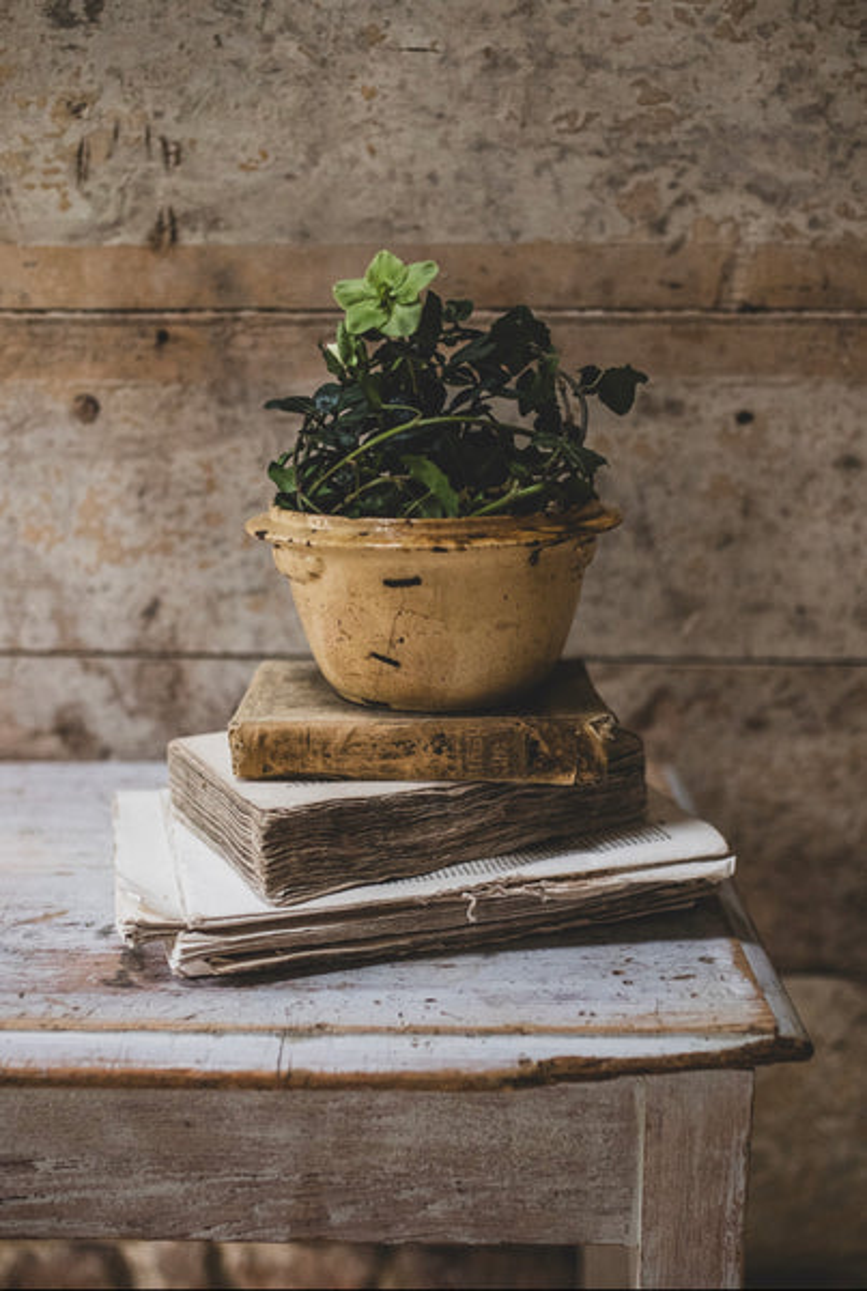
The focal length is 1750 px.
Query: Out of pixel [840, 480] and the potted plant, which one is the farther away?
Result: Pixel [840, 480], it's more distant.
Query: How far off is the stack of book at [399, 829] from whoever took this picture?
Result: Somewhere near 797 mm.
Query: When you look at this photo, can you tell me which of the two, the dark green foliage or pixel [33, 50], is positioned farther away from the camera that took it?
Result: It would be pixel [33, 50].
